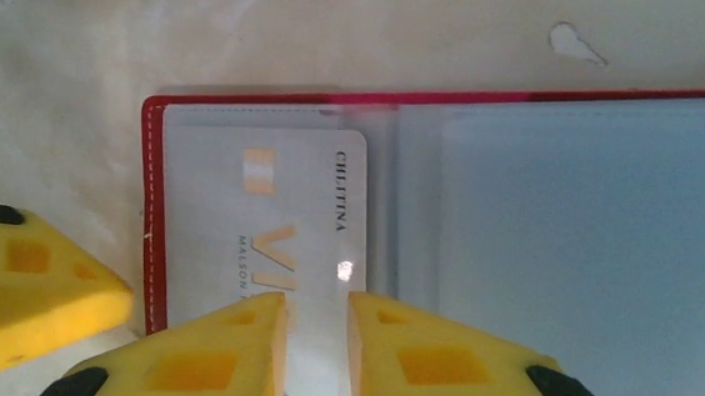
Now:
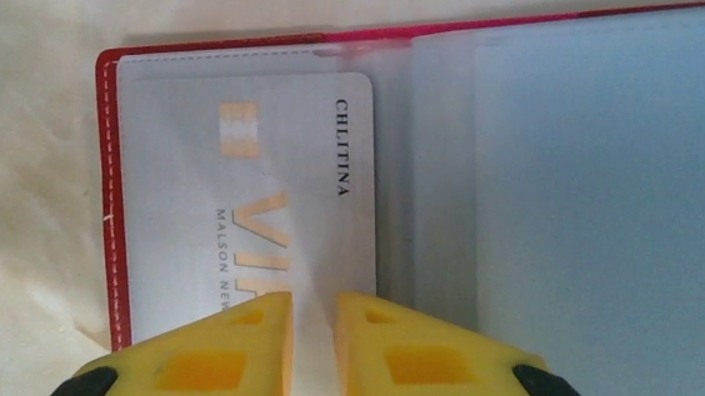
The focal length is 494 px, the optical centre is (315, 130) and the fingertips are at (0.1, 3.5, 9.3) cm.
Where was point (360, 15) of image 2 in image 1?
[391, 77]
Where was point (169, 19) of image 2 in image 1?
[221, 66]
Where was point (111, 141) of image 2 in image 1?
[153, 172]
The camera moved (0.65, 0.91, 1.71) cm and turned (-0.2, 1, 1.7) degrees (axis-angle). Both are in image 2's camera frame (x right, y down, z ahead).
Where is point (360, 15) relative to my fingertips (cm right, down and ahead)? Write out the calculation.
Match in image 1: (391, 77)
Lens distortion: small
With the camera's turn undone = (391, 77) rotated by (0.2, -1, -1.7) degrees = (381, 73)
Disparity in y = 73 - 15 = 58 px
Pixels from centre = 73 - 130 = -57 px
Depth = (focal length × move down - pixels from centre × move ahead) / disparity = (494 × 0.91 - (-57) × 1.71) / 58 = (449.54 - (-97.47)) / 58 = 547.01 / 58 = 9.4 cm
Right of the camera = (x - centre x) × depth / focal length = (360 - 315) × 9.4 / 494 = 0.9 cm
Down from the camera = (y - centre y) × depth / focal length = (15 - 130) × 9.4 / 494 = -2.2 cm
From the fingertips = (right, down, depth) - fingertips = (0.9, -2.2, 9.4) - (0.1, 3.5, 9.3) = (0.8, -5.7, 0.1) cm
Between the fingers? no
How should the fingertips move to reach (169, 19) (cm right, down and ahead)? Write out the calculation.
Match in image 1: (221, 66)
Lens distortion: small
With the camera's turn undone = (221, 66) rotated by (0.2, -1, -1.7) degrees = (210, 67)
Disparity in y = 67 - 19 = 48 px
Pixels from centre = 67 - 130 = -63 px
Depth = (focal length × move down - pixels from centre × move ahead) / disparity = (494 × 0.91 - (-63) × 1.71) / 48 = (449.54 - (-107.73)) / 48 = 557.27 / 48 = 11.6 cm
Right of the camera = (x - centre x) × depth / focal length = (169 - 315) × 11.6 / 494 = -3.4 cm
Down from the camera = (y - centre y) × depth / focal length = (19 - 130) × 11.6 / 494 = -2.6 cm
From the fingertips = (right, down, depth) - fingertips = (-3.4, -2.6, 11.6) - (0.1, 3.5, 9.3) = (-3.5, -6.1, 2.3) cm
Between the fingers? no
